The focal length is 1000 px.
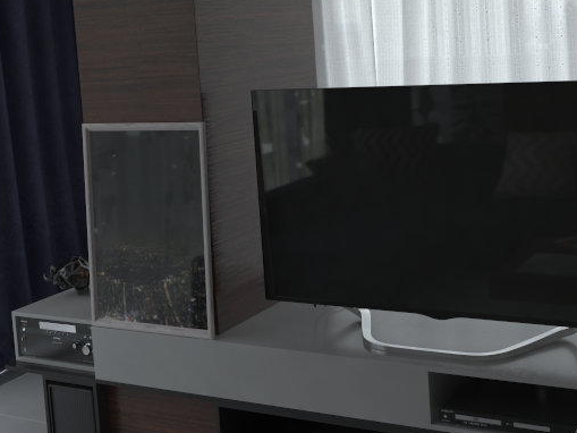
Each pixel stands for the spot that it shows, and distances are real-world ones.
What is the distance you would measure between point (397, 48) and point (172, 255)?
1686mm

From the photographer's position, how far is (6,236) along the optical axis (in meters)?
4.74

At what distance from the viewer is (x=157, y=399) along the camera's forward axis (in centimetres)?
351

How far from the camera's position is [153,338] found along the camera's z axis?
3.39 m

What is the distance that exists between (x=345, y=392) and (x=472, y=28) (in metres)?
1.89

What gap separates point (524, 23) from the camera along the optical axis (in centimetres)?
411

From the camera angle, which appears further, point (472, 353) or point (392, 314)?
point (392, 314)

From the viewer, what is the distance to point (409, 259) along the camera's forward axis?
309cm

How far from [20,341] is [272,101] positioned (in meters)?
1.38

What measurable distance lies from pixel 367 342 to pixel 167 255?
2.37 feet

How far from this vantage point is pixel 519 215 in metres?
2.89

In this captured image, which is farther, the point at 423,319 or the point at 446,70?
the point at 446,70

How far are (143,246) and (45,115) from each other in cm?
181

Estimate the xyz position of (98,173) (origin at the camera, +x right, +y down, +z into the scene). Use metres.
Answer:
(-0.65, -0.15, 3.43)

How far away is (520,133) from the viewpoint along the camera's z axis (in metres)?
2.84

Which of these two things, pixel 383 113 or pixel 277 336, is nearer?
pixel 383 113

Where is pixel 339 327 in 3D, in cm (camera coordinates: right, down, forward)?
(17, 36, 332)

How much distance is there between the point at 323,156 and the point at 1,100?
206 cm

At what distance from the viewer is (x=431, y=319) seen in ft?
11.0

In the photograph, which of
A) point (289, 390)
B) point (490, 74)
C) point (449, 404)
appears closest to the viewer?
point (449, 404)

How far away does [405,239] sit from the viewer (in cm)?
309

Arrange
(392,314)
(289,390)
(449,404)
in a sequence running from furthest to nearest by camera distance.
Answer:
(392,314), (289,390), (449,404)

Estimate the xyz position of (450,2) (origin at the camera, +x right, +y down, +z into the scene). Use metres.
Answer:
(0.71, -0.93, 4.28)
